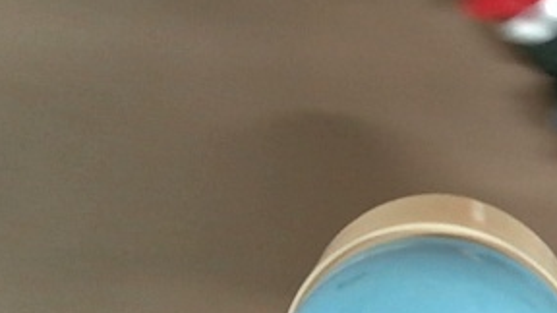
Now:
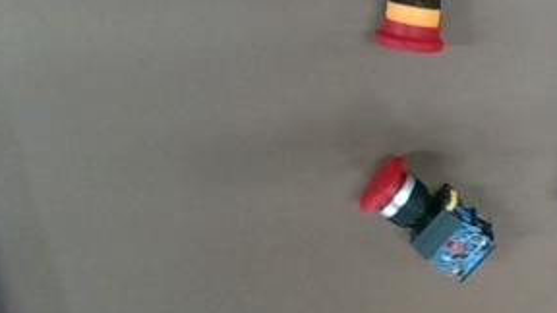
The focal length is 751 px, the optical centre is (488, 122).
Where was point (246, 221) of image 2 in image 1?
[208, 6]
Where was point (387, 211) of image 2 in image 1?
[523, 30]
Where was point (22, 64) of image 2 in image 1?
out of view
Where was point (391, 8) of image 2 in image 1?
out of view
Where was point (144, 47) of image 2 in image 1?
out of view
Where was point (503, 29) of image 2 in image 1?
out of view
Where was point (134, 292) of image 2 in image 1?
out of view
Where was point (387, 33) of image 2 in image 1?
out of view
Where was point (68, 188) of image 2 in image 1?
out of view
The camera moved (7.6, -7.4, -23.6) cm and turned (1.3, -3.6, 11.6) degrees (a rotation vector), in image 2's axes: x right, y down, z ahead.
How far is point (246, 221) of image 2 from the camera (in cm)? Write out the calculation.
In image 1: (208, 6)
Lens distortion: small
Without the rotation = (208, 6) rotated by (-1.3, 3.6, -11.6) degrees = (246, 78)
Shift in y = 78 - 221 = -143 px
Pixels from centre = 78 - 122 = -44 px
Depth = (focal length * move down - pixels from centre * move ahead) / shift = (751 * (-7.4) - (-44) * (-23.6)) / (-143) = (-5557.4 - 1038.4) / (-143) = -6595.8 / (-143) = 46.1 cm
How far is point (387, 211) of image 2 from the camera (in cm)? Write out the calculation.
In image 1: (523, 30)
Lens distortion: small
Without the rotation = (523, 30) rotated by (-1.3, 3.6, -11.6) degrees = (552, 37)
Shift in y = 37 - 211 = -174 px
Pixels from centre = 37 - 122 = -85 px
Depth = (focal length * move down - pixels from centre * move ahead) / shift = (751 * (-7.4) - (-85) * (-23.6)) / (-174) = (-5557.4 - 2006) / (-174) = -7563.4 / (-174) = 43.5 cm
